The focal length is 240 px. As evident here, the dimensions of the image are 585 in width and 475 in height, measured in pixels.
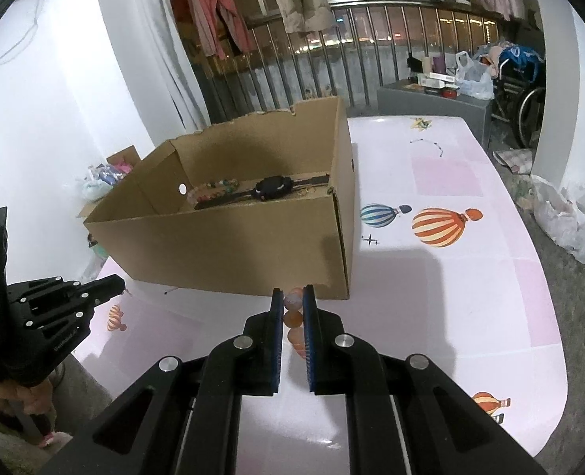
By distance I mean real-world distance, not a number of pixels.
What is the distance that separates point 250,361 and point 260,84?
2.539 m

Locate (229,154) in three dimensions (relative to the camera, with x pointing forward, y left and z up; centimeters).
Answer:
(36.5, 10.0, 13.2)

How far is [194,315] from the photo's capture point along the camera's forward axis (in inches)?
9.07

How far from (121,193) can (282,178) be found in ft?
0.768

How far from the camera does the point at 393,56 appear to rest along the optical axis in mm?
1529

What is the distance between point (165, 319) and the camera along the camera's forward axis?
0.234 m

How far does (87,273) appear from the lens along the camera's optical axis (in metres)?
1.138

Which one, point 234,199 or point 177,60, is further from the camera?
point 177,60

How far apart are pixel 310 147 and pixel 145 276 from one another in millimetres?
284

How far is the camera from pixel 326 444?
123 mm

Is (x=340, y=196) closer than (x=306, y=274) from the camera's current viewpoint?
Yes

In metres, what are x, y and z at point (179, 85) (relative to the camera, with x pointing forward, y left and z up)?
(1.085, 0.650, 0.874)

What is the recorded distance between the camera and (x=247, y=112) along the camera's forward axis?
7.409 feet

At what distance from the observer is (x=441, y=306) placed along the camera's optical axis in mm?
172

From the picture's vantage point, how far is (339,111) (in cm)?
22.0

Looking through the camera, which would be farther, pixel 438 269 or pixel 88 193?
pixel 88 193

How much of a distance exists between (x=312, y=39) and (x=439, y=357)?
2345mm
